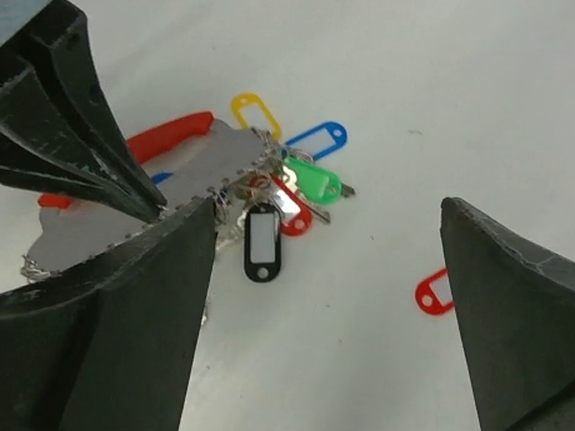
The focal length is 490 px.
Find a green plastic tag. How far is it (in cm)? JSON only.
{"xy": [319, 184], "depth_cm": 31.4}
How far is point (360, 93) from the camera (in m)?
0.360
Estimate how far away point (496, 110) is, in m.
0.360
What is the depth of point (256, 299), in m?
0.276
